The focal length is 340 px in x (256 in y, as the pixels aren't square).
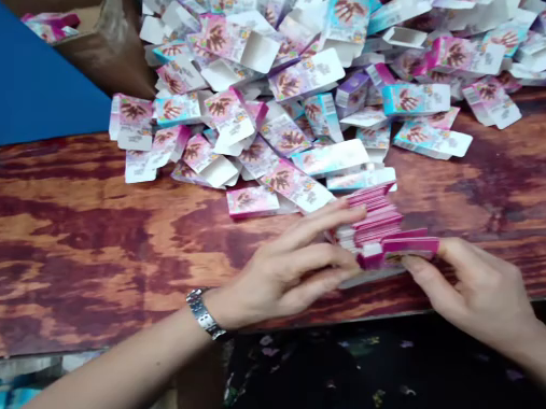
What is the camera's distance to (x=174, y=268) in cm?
40.1

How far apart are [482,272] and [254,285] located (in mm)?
168

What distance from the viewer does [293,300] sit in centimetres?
25.4

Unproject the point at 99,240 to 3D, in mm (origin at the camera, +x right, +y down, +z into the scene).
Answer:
(-211, 60, 430)

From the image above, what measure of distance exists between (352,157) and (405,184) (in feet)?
0.265

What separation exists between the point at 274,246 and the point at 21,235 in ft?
1.223

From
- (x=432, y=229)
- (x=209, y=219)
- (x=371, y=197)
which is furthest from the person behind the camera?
(x=209, y=219)

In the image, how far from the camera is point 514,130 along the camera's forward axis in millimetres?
399

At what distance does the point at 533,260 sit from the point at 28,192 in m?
0.628

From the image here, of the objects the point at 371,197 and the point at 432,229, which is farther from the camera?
the point at 432,229

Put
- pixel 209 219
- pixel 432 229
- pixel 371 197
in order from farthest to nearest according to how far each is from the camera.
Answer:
pixel 209 219 → pixel 432 229 → pixel 371 197

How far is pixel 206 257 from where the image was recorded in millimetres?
399

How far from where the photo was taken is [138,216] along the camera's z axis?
433mm

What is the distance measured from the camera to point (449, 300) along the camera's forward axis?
258mm

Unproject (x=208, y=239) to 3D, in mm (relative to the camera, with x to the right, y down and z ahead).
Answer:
(-75, 55, 408)

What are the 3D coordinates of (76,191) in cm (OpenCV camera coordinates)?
(-25.6, -2.2, 46.2)

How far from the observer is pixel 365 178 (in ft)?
1.272

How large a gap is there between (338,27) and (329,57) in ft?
0.128

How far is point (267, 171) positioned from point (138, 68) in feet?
0.766

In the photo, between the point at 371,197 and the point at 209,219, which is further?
the point at 209,219

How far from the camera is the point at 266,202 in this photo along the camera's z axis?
0.395 metres

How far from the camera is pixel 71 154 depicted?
0.486 m
